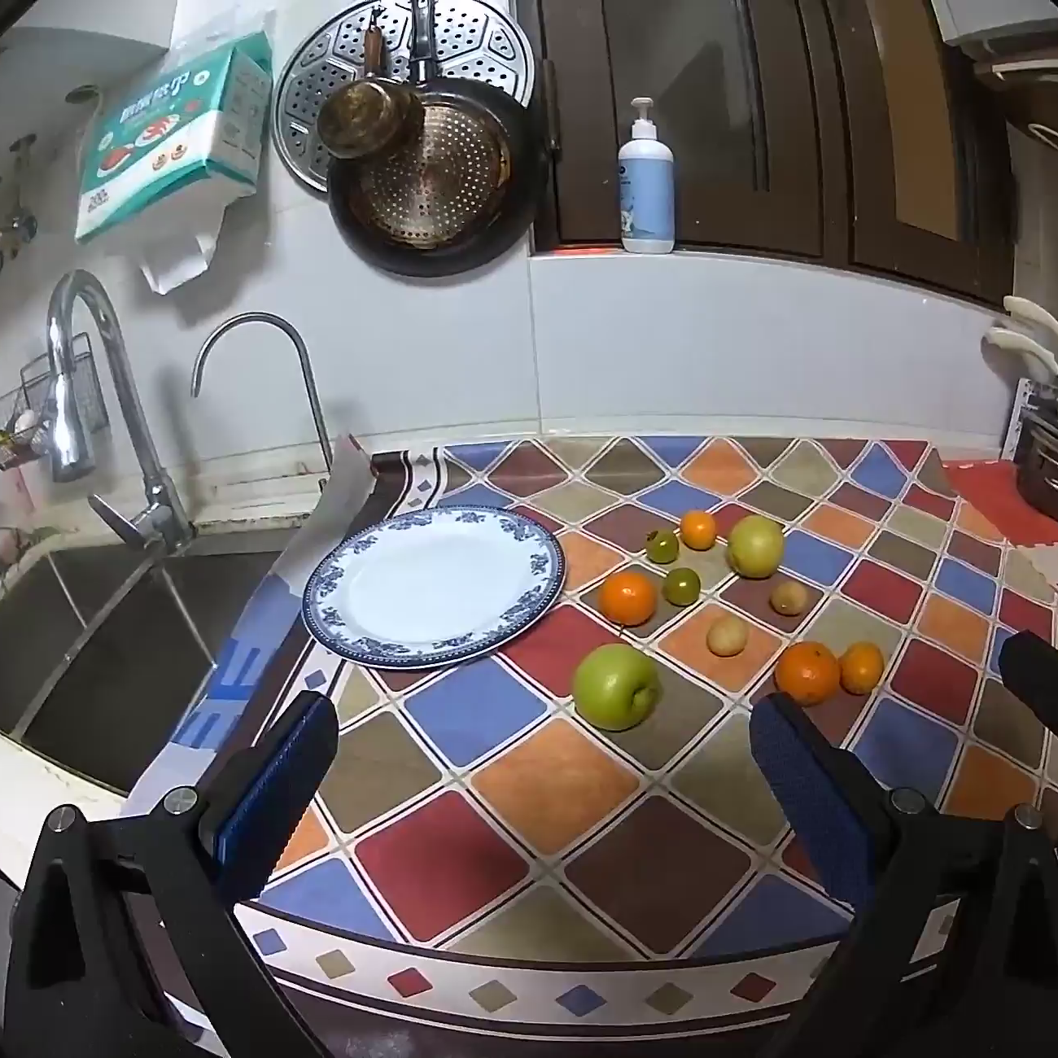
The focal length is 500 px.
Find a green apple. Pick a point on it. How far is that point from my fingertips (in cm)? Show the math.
Where the fingertips would meet: pixel (543, 683), depth ≈ 13.1 cm
Green apple: pixel (614, 684), depth ≈ 25.9 cm
Forward = object depth - fingertip depth = 25.9 - 13.1 = 12.8 cm
Right of the fingertips ≈ 3.8 cm
Down from the fingertips ≈ 3.6 cm
Total distance = √(forward² + right² + down²) = √(12.8² + 3.8² + 3.6²) = 13.8 cm
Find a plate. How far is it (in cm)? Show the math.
Position in the image: (425, 589)
Edges: (302, 613), (564, 561)
Apparent size = √((564 - 302)² + (613 - 561)²) = 267 px
Real size ≈ 21.6 cm
Distance = focal length · real size / apparent size = 500 · 21.6 / 267 = 40.4 cm
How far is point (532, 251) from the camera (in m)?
0.467
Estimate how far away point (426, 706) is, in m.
0.302
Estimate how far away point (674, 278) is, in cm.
46.3
